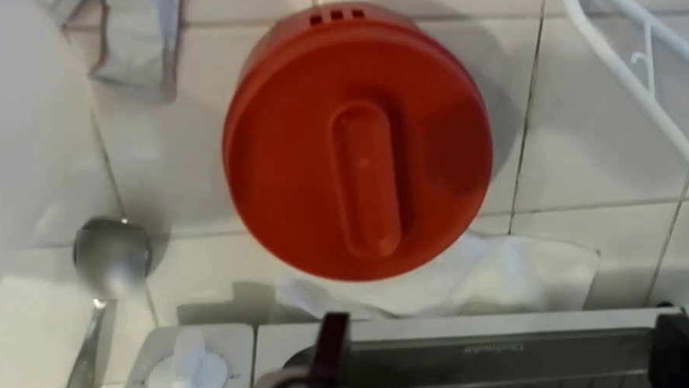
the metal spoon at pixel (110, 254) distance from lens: 29.6 cm
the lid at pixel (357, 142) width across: 11.2 cm
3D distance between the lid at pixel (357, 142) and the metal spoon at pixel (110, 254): 15.6 cm
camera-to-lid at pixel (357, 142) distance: 22.9 cm
